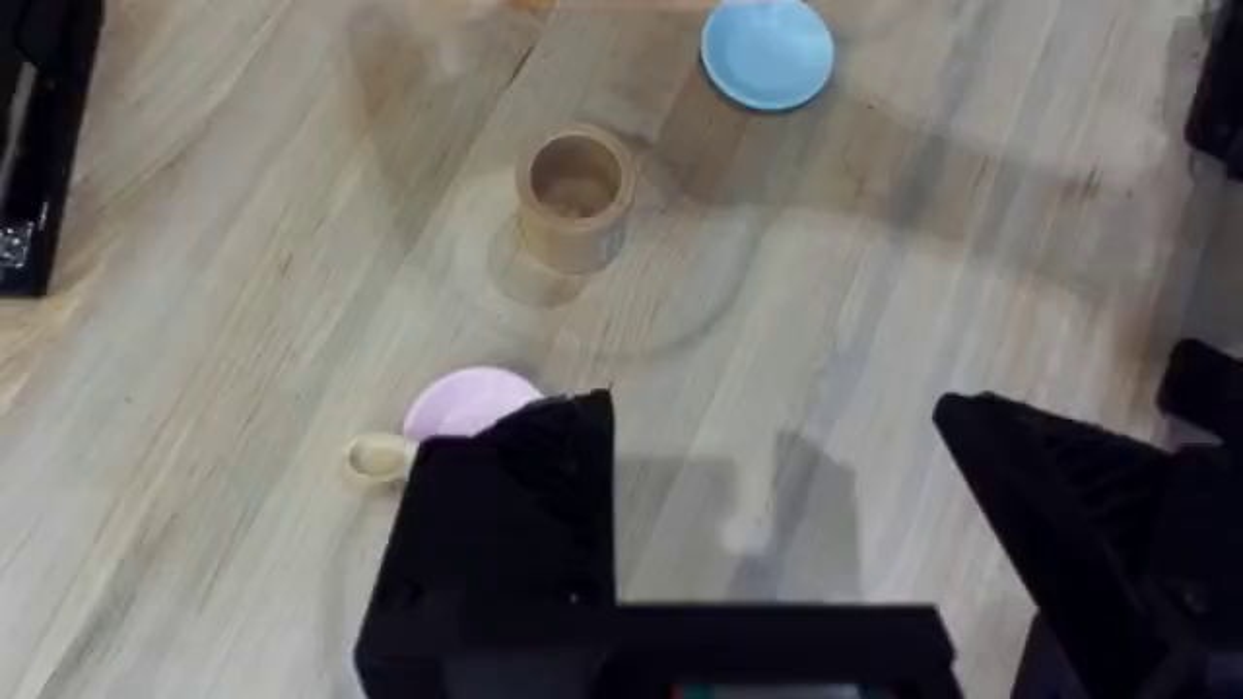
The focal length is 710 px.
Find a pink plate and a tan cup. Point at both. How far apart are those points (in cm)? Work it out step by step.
Pink plate: pixel (476, 395), depth ≈ 36.2 cm
Tan cup: pixel (575, 173), depth ≈ 36.8 cm
Offset across the image ≈ 12.5 cm
Depth offset = 36.8 - 36.2 = 0.6 cm
Distance = √(offset across the image² + depth offset²) = √(12.5² + 0.6²) = 12.5 cm
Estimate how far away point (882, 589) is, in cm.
36.2
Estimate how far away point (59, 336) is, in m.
0.36
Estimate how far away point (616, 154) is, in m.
0.34
